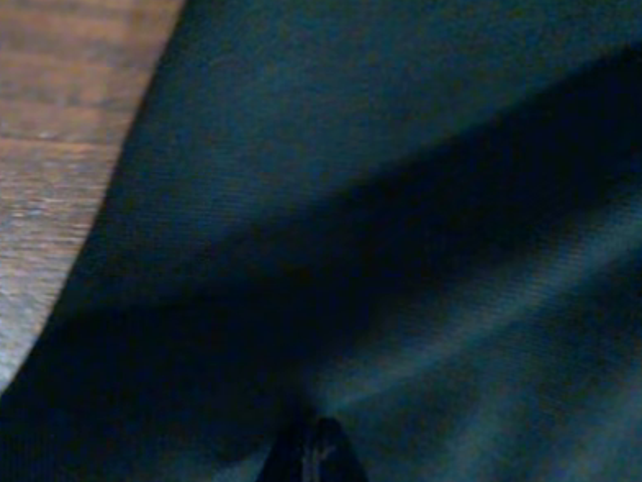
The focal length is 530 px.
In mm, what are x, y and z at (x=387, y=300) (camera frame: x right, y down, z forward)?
(13, 11, 101)

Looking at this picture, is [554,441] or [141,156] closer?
[141,156]

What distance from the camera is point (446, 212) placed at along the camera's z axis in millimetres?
103

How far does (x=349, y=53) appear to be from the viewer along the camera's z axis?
0.093m

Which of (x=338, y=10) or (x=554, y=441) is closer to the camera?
(x=338, y=10)

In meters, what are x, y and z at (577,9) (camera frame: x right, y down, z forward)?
(0.047, -0.042, 0.098)

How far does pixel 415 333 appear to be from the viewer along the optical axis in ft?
0.334

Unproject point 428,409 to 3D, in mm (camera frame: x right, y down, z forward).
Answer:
(22, 35, 110)

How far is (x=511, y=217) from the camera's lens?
10.2 centimetres

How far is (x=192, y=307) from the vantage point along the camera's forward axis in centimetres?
10.0

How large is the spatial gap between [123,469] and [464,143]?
3.50 inches

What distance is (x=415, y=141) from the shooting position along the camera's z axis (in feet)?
0.331

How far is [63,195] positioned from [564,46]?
9.5 centimetres

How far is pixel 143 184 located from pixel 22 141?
0.069 feet

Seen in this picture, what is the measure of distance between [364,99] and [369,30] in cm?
1.1

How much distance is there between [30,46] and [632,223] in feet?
0.373

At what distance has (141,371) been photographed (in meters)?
0.099

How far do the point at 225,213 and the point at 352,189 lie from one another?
24 mm

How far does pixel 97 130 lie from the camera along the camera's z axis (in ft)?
0.300

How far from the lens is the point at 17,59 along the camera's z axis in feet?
0.286
